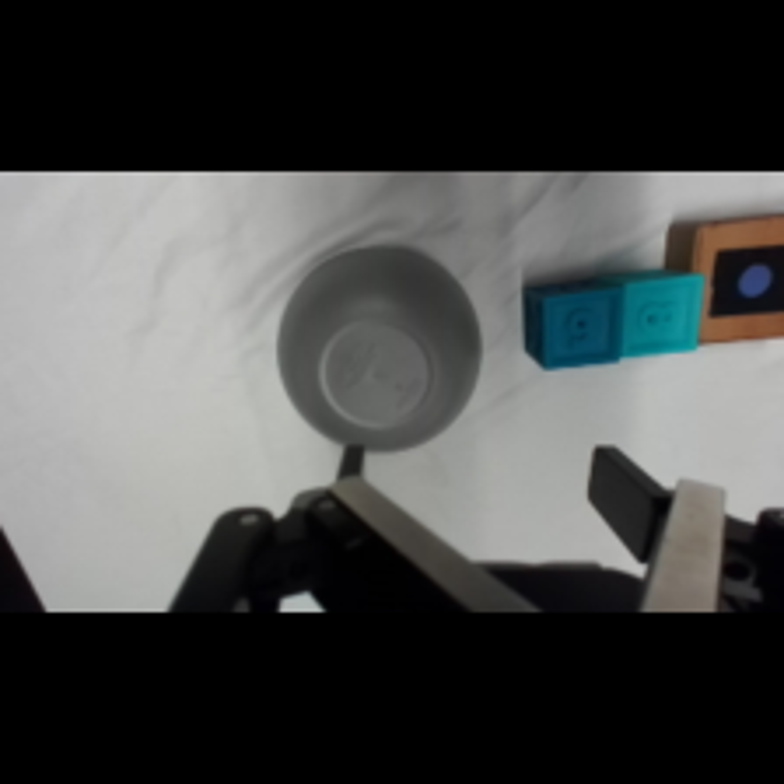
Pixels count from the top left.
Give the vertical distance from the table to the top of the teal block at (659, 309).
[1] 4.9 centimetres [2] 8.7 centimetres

1

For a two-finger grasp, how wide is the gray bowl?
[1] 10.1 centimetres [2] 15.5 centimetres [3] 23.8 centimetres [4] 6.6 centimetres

2

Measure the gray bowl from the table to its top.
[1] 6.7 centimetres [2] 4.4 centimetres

1

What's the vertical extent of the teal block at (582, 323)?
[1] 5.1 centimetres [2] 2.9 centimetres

1

